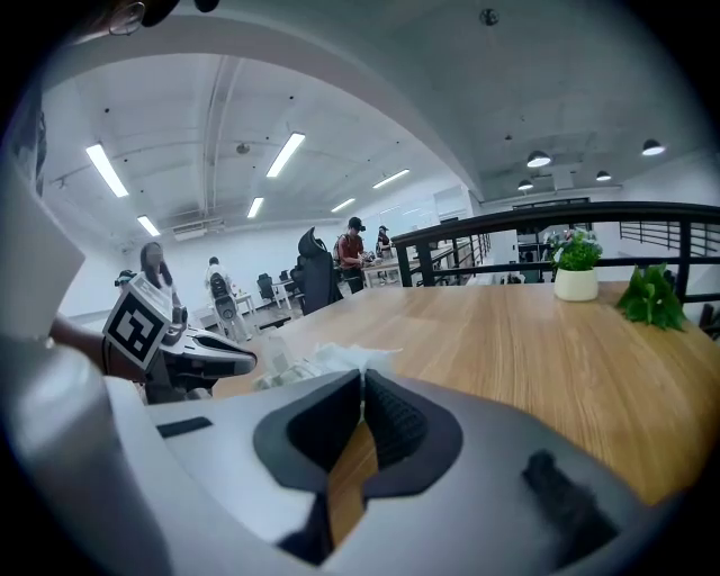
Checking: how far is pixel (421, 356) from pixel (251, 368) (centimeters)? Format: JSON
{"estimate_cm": 27.8}
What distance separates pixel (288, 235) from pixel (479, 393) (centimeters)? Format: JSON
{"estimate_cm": 652.6}
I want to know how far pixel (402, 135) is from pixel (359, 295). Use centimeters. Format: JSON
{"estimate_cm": 464.8}
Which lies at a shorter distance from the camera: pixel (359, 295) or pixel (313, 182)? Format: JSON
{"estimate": "pixel (359, 295)"}
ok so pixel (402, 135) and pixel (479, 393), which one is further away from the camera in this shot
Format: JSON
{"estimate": "pixel (402, 135)"}
